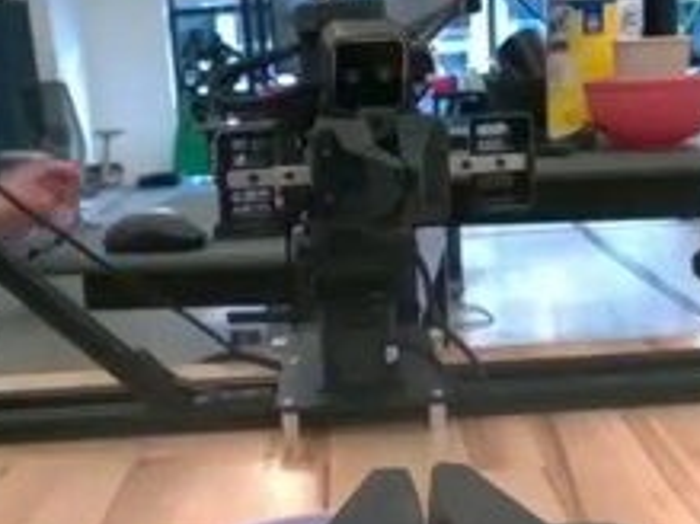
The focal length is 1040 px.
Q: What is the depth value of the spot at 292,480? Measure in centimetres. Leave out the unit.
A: 66.2
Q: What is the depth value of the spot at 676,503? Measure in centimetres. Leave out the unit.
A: 59.5
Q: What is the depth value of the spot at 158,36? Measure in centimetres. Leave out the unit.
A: 534.3
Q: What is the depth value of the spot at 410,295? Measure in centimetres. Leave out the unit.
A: 77.2
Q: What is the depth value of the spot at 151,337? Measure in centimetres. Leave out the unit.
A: 109.0
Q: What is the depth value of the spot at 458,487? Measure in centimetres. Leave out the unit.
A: 9.8
